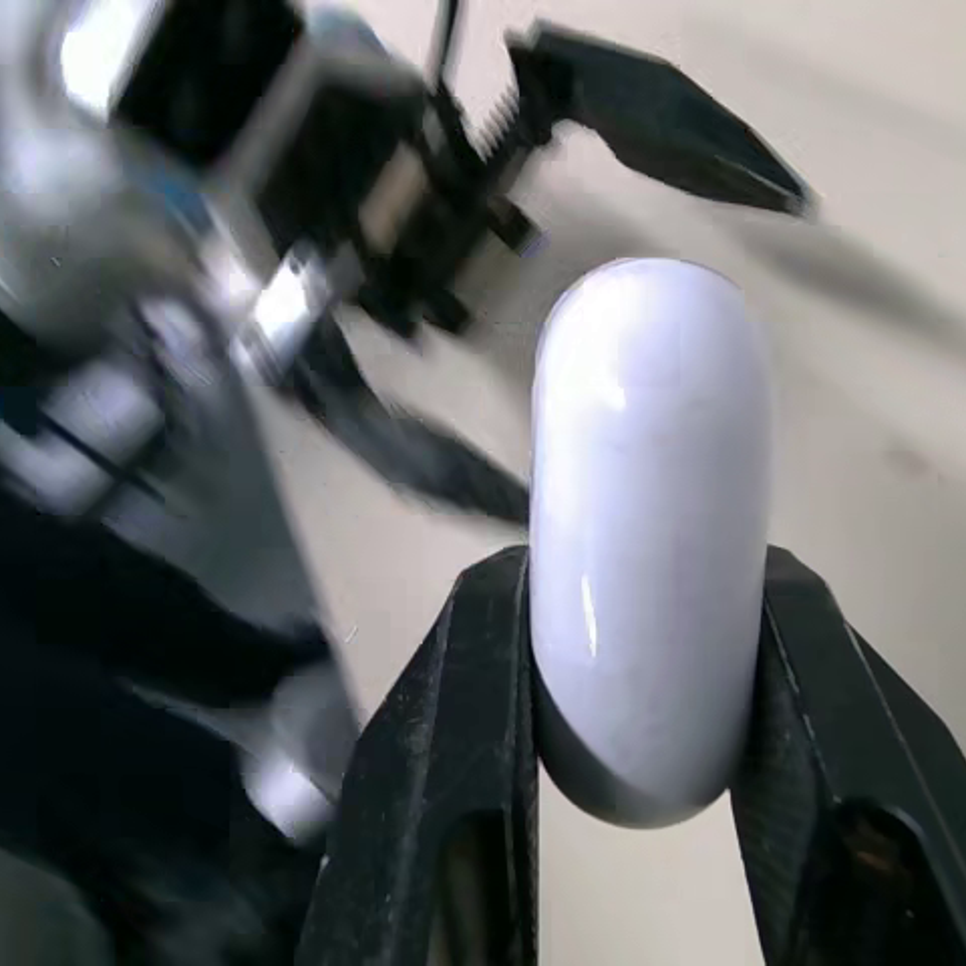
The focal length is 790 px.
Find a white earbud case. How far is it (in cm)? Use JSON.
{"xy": [647, 536], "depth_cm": 6.4}
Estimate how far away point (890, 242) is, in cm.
20.7
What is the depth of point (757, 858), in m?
0.068
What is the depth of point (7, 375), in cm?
25.6
